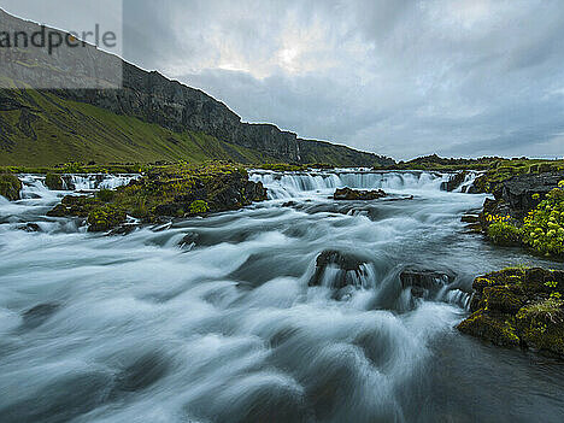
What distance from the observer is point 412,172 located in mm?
36629

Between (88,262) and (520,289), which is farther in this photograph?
(88,262)

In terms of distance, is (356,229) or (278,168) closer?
(356,229)

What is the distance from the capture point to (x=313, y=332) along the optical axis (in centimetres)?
595

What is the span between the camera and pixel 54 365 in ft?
18.1

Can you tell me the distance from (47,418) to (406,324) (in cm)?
572

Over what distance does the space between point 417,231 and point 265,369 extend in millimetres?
9664

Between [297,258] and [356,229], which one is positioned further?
[356,229]

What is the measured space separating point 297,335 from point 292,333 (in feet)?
0.47

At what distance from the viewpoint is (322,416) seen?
3.90 m

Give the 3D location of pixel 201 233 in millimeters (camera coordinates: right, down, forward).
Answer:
(-3310, 914, 13223)

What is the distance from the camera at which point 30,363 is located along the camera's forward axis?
564 centimetres

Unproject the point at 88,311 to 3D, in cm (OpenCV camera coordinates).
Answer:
(-446, 232, 750)

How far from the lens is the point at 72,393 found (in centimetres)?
478

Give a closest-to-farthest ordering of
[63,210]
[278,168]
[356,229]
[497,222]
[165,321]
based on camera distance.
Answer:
[165,321], [497,222], [356,229], [63,210], [278,168]

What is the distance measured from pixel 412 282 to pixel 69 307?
8.12 m

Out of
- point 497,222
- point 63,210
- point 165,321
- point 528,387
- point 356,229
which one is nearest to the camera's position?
point 528,387

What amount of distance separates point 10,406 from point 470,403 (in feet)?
20.4

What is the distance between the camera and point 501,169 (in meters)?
25.8

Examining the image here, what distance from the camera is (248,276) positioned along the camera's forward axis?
9236 mm

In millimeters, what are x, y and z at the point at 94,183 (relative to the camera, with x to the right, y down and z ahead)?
(-17960, -2671, 31172)

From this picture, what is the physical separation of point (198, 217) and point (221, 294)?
30.5ft

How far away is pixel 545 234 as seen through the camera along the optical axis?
302 inches
